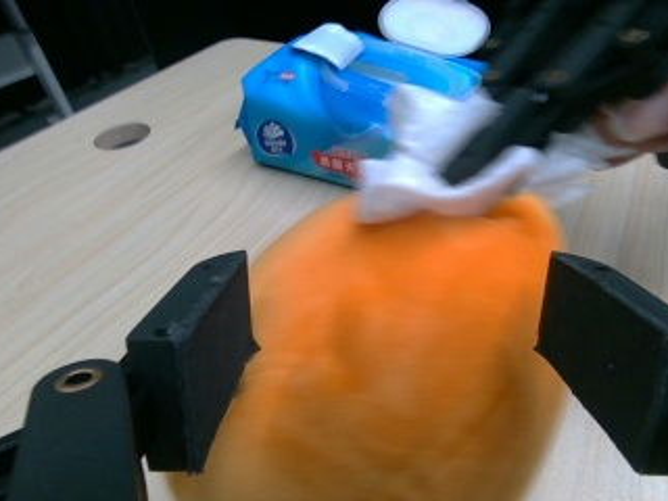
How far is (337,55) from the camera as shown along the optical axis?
0.320 m

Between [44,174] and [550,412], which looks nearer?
[550,412]

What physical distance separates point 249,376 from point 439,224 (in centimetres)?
7.1

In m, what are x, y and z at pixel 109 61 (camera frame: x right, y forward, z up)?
(-1.049, 2.166, 0.886)

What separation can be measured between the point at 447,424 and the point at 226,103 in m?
0.411

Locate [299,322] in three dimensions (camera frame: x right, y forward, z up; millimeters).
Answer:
(-9, 118, -19)

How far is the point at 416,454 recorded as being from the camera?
11.6cm

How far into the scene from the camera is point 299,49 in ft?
1.077

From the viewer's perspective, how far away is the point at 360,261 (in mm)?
135

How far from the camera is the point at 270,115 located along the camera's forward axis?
0.319 m

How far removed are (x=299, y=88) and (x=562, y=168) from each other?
0.207 meters

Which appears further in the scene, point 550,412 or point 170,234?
point 170,234

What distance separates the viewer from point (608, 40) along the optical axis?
0.133 meters

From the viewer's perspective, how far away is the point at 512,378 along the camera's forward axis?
104 millimetres

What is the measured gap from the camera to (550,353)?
9.5cm

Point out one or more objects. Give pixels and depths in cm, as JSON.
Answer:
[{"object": "toy", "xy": [395, 345], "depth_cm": 11.9}]

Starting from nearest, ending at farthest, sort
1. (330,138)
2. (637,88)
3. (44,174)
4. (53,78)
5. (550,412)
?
(550,412) → (637,88) → (330,138) → (44,174) → (53,78)

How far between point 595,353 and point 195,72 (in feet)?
1.758
